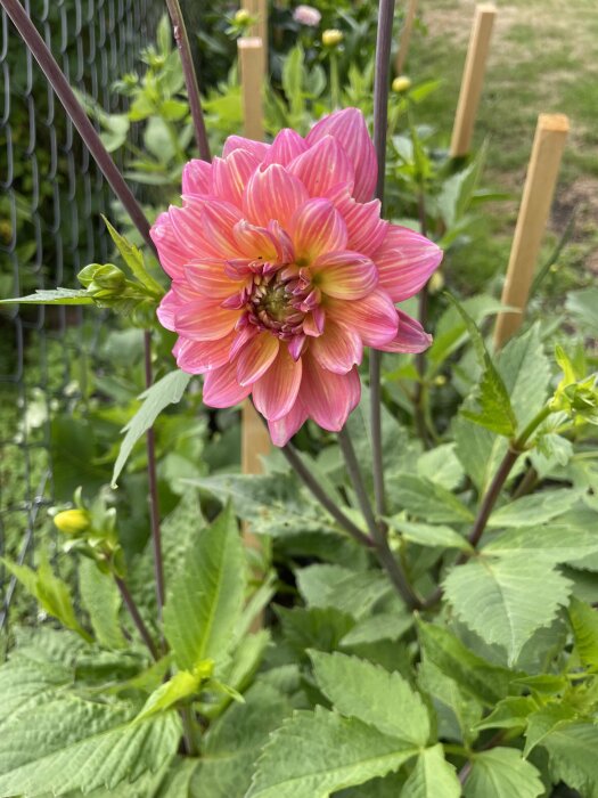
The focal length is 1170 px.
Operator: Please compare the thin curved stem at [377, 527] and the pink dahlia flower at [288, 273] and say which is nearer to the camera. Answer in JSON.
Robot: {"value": "pink dahlia flower"}
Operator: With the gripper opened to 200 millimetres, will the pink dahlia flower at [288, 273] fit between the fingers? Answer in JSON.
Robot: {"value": true}
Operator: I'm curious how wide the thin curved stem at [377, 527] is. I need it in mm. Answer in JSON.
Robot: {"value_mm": 6}
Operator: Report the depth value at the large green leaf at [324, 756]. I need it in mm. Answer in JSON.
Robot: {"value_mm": 539}
